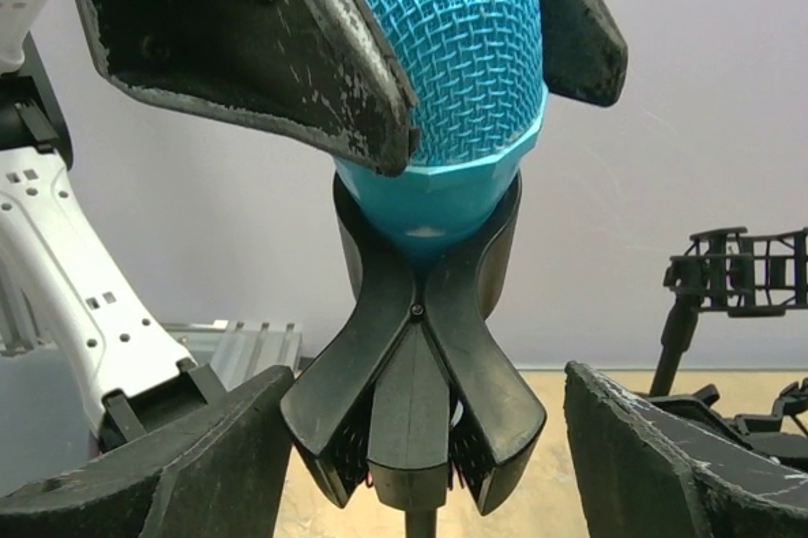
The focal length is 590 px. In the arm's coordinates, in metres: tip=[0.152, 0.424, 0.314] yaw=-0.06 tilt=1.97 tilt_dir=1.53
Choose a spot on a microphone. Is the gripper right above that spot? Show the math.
Microphone: pixel (458, 17)
Spot straight below the gripper: (424, 409)
Offset right in the picture ≈ 0.001 m
Offset up in the picture ≈ -0.019 m (as if seen from straight overhead; perspective puts the point's pixel above the landing spot)
Picture right, in the arm's axes = (cos(yaw), sin(yaw)) = (cos(-0.06), sin(-0.06)) = (0.998, -0.060)
Picture up, in the arm's axes = (-sin(yaw), cos(yaw)) = (0.060, 0.998)
Move = offset right · picture right + offset up · picture up = 0.001 · (0.998, -0.060) + (-0.019) · (0.060, 0.998) = (0.000, -0.019) m
Goal = tip + move = (0.152, 0.424) + (0.000, -0.019) = (0.152, 0.405) m
Distance to move = √(0.000² + (-0.019)²) = 0.019 m
Lined up (within 0.02 m)? 0.019 < 0.02, so yes
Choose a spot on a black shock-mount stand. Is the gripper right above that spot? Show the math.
Black shock-mount stand: pixel (410, 406)
Spot straight below the gripper: (424, 409)
Offset right in the picture ≈ -0.003 m
Offset up in the picture ≈ -0.031 m
Picture right, in the arm's axes = (cos(yaw), sin(yaw)) = (cos(-0.06), sin(-0.06)) = (0.998, -0.060)
Picture up, in the arm's axes = (-sin(yaw), cos(yaw)) = (0.060, 0.998)
Move = offset right · picture right + offset up · picture up = -0.003 · (0.998, -0.060) + (-0.031) · (0.060, 0.998) = (-0.005, -0.031) m
Goal = tip + move = (0.152, 0.424) + (-0.005, -0.031) = (0.147, 0.393) m
Distance to move = √((-0.005)² + (-0.031)²) = 0.031 m
Lined up (within 0.02 m)? 0.031 ≥ 0.02, so no
